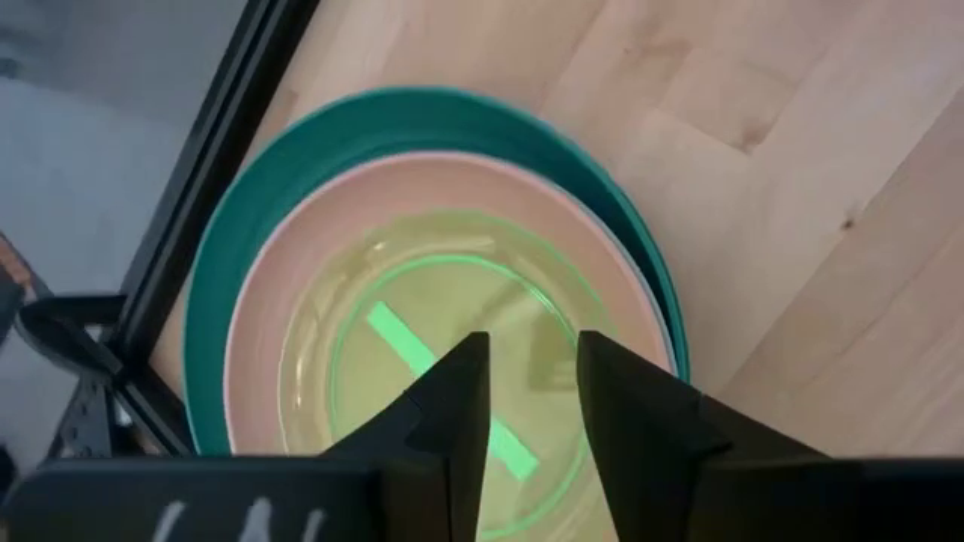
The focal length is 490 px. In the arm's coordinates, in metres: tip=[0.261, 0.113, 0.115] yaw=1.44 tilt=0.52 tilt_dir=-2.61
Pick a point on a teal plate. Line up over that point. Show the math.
Teal plate: at (380, 122)
Spot straight below the gripper: (598, 329)
Offset right in the image ≈ -0.096 m
Offset up in the image ≈ 0.098 m
Image right, in the arm's axes = (cos(yaw), sin(yaw)) = (cos(1.44), sin(1.44)) = (0.130, 0.991)
Image up, in the arm's axes = (-sin(yaw), cos(yaw)) = (-0.991, 0.130)
Move = offset right * image right + offset up * image up = -0.096 * (0.130, 0.991) + 0.098 * (-0.991, 0.130) = (-0.110, -0.082) m
Target = tip + move = (0.261, 0.113) + (-0.110, -0.082) = (0.151, 0.031) m
Distance to move = sqrt((-0.110)^2 + (-0.082)^2) = 0.137 m
Lined up to begin with (within 0.02 m)? 0.137 >= 0.02, so no
